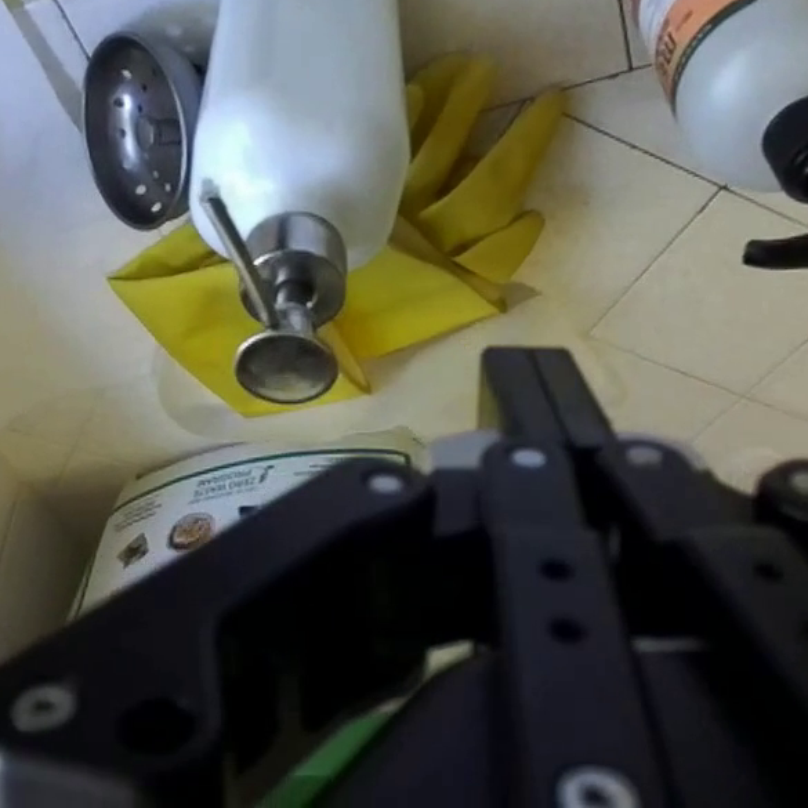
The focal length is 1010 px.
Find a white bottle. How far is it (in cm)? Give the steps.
Location: (304, 136)
Edges: (205, 92), (405, 118)
Size in the image = sqrt((405 - 205)^2 + (118 - 92)^2) = 202 px
Real size ≈ 6.5 cm
Depth = focal length * real size / size in the image = 1010 * 6.5 / 202 = 32.5 cm
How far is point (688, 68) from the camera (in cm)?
31.6
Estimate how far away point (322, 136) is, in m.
0.307
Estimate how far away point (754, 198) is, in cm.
48.1
